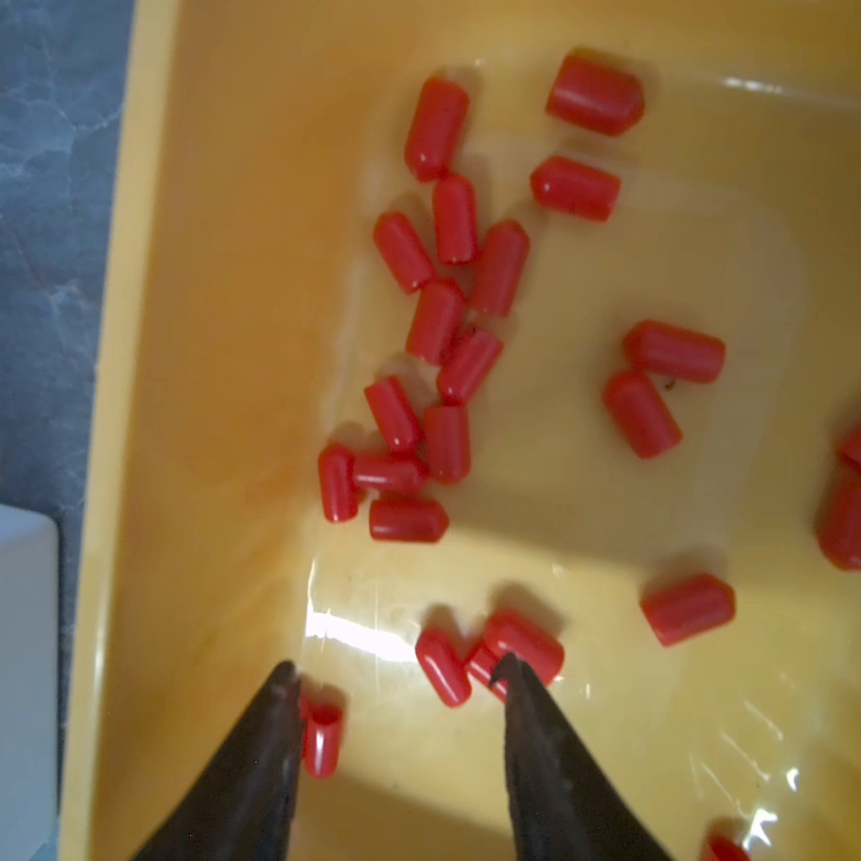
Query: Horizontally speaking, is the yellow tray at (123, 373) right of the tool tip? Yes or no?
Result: No
